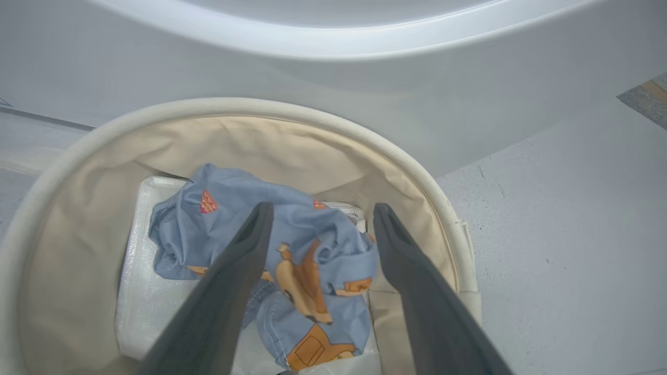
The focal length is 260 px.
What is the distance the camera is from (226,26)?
0.169 metres

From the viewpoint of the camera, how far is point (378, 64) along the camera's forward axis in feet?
0.554

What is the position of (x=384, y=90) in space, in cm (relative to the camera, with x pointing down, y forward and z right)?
(-6.9, 19.2, 4.0)

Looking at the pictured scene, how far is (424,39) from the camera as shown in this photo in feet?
0.495

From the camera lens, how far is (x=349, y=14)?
6.17 inches

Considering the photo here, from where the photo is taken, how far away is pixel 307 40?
0.560 feet

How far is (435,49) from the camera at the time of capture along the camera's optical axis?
0.152m

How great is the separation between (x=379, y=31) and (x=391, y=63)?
2.1cm

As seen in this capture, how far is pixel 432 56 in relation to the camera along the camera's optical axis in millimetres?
157

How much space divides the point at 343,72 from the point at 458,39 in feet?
0.244

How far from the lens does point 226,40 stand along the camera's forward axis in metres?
0.173

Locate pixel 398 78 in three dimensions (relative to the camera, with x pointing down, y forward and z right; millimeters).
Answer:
(-73, 178, 47)

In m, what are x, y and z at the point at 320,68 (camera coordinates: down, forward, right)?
(-0.080, 0.179, -0.008)

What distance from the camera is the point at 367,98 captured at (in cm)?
20.4
